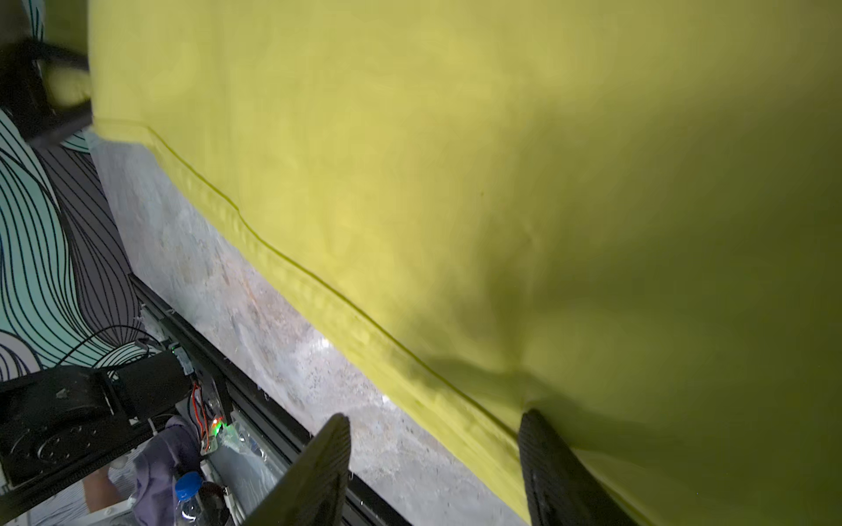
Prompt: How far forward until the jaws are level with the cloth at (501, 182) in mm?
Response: 16 mm

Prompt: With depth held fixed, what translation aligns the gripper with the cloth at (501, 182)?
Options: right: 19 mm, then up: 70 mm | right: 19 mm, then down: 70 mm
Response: right: 19 mm, then up: 70 mm

